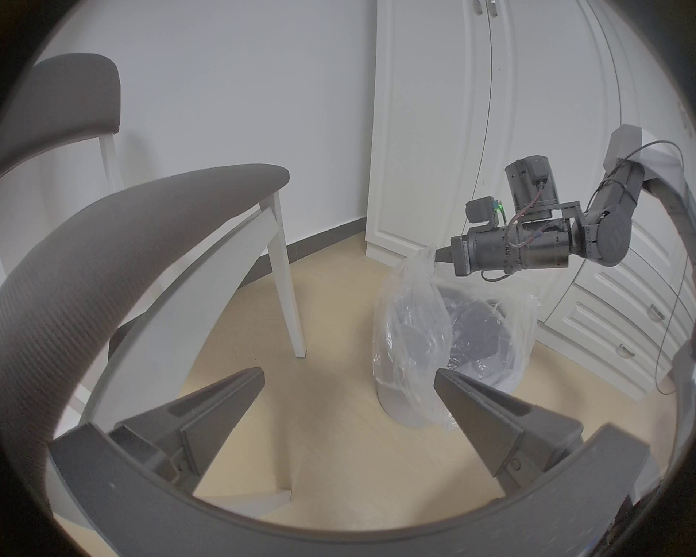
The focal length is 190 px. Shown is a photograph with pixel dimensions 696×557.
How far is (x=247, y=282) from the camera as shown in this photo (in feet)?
2.38

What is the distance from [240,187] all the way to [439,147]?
2.066ft

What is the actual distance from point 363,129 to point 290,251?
72.3 cm

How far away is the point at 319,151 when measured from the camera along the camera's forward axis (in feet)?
2.31

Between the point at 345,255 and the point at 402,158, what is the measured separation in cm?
51.1

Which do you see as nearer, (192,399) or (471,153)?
(192,399)

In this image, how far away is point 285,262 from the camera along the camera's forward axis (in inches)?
12.64

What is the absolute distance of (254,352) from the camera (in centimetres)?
47.9

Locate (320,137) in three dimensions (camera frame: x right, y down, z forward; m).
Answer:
(-0.114, -0.588, 0.673)

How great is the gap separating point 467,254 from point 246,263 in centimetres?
25.5

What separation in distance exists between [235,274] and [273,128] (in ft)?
2.15

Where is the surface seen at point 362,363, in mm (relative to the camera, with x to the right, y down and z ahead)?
(39, 226, 473)

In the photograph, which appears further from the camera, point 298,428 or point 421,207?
point 421,207

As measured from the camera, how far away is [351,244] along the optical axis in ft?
3.41

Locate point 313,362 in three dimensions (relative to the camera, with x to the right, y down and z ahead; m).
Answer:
(-0.090, 0.223, 0.470)

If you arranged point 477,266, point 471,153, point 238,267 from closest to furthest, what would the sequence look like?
point 238,267 < point 477,266 < point 471,153

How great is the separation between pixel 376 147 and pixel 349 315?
633 millimetres

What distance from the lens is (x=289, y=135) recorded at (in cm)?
57.7

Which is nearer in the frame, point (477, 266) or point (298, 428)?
point (477, 266)

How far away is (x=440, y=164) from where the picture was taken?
1.695 ft

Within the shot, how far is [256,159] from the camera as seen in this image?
1.778 feet

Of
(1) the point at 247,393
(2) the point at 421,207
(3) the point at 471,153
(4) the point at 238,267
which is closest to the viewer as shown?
(1) the point at 247,393

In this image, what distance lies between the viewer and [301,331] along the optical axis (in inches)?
17.13
